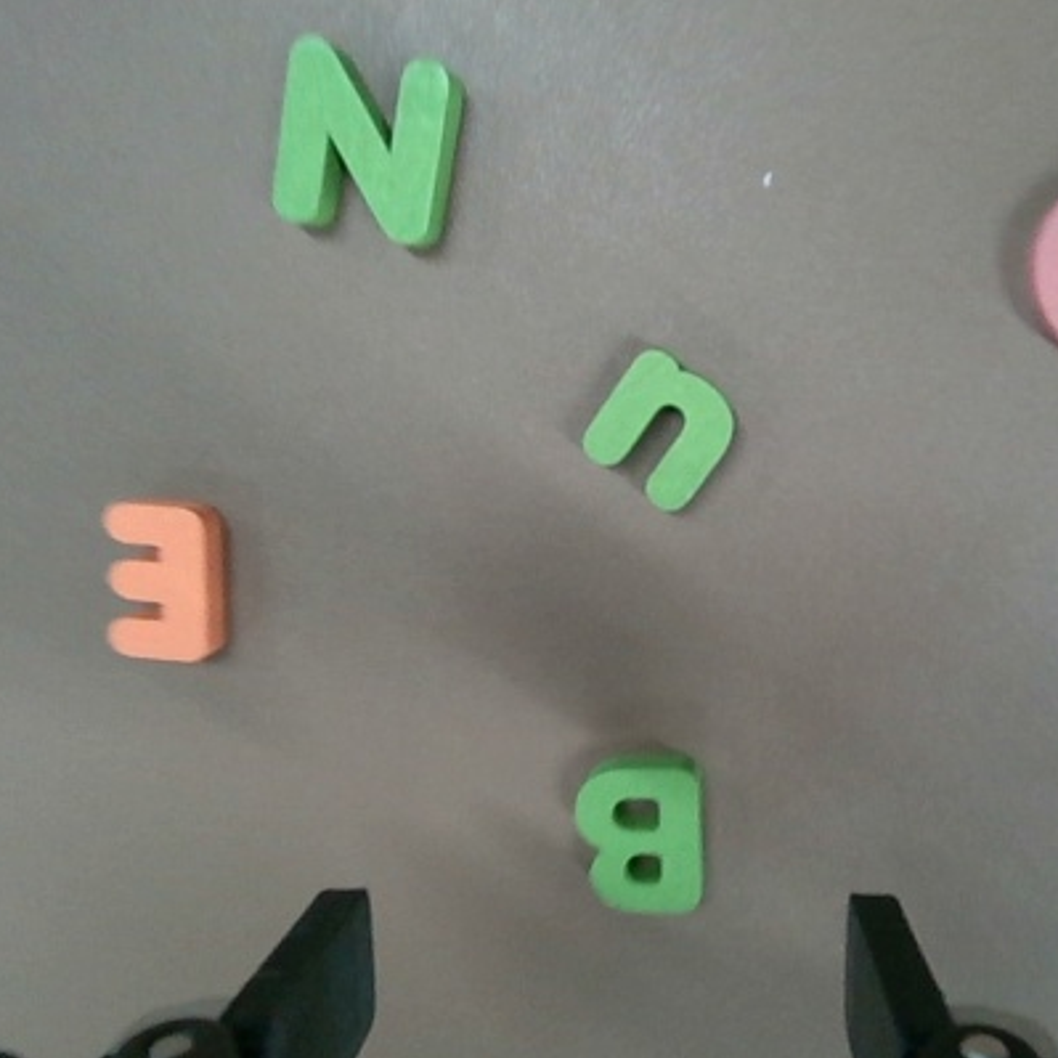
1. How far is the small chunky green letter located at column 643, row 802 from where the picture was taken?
21.3 cm
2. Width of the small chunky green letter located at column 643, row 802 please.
2.4 cm
